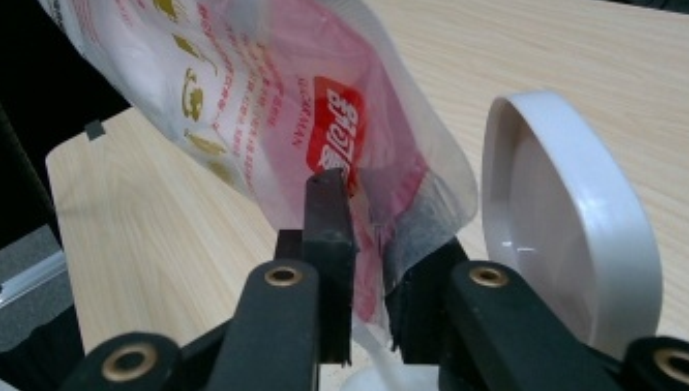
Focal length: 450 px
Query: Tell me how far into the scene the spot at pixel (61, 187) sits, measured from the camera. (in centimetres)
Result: Somewhere near 47.1 centimetres.
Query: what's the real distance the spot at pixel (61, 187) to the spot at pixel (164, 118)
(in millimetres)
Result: Around 393 millimetres, point to point.
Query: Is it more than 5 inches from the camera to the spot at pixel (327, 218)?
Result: no
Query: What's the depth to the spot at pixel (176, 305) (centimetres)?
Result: It's about 32.3 centimetres away.
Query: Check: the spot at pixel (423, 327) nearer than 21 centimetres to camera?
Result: yes
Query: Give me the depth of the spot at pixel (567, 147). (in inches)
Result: Somewhere near 3.9 inches.
